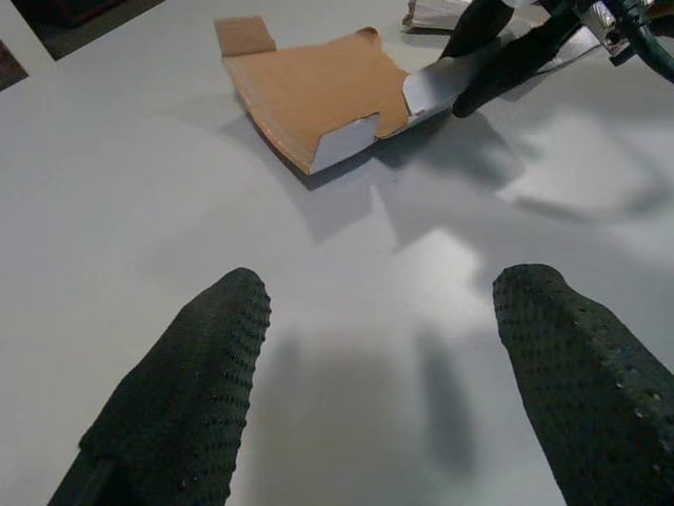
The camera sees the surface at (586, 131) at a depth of 26.0 cm.
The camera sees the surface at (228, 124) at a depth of 34.9 cm.
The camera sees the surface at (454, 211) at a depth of 24.1 cm.
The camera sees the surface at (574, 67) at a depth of 30.2 cm.
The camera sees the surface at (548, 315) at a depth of 7.9 cm.
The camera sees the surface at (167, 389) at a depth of 6.1 cm.
